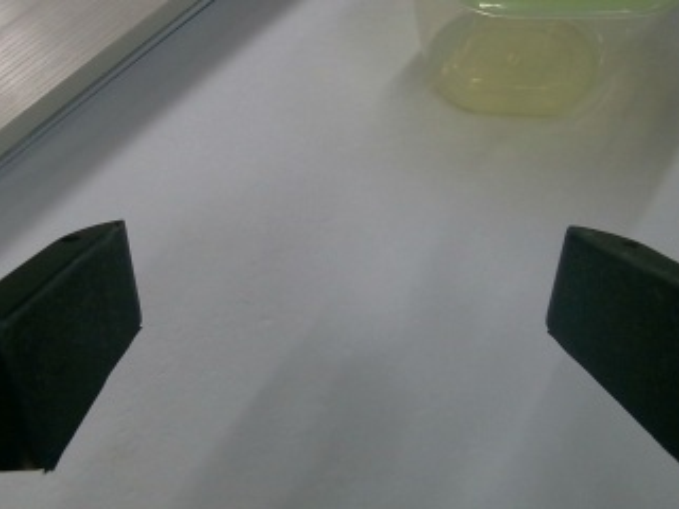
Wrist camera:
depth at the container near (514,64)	20.3 cm
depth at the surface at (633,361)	7.5 cm
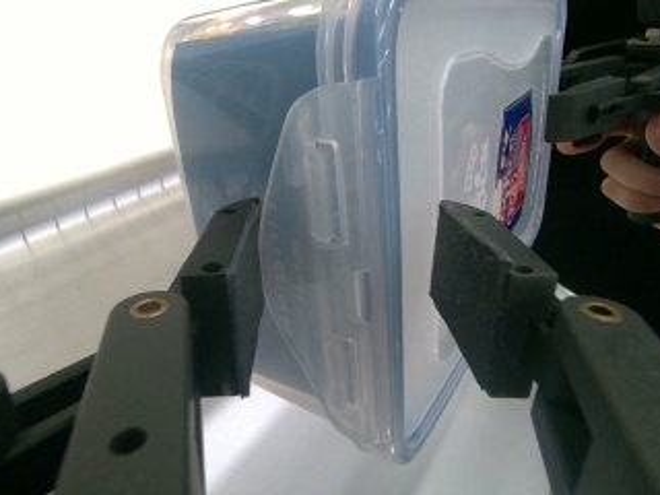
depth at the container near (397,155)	10.8 cm
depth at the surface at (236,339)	8.3 cm
